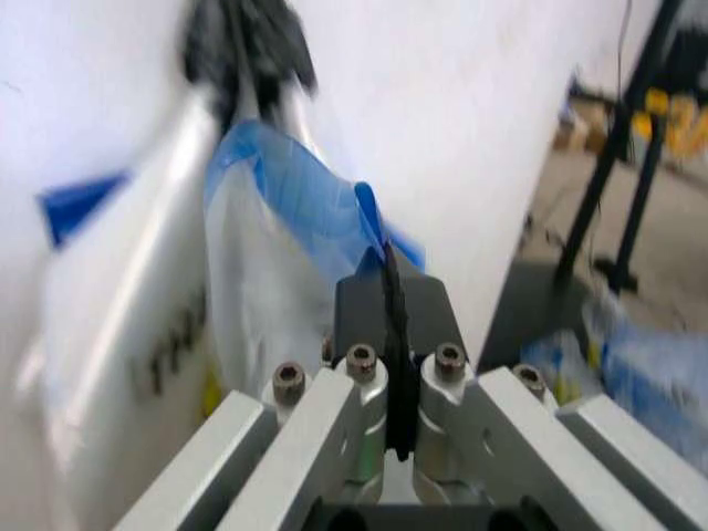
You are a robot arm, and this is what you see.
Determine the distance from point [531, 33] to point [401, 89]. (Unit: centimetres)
20.7
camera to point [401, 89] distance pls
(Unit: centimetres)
35.2
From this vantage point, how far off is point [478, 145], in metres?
0.455
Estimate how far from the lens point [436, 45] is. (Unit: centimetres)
35.7
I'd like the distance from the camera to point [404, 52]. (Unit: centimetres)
33.8
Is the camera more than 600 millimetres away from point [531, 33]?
no
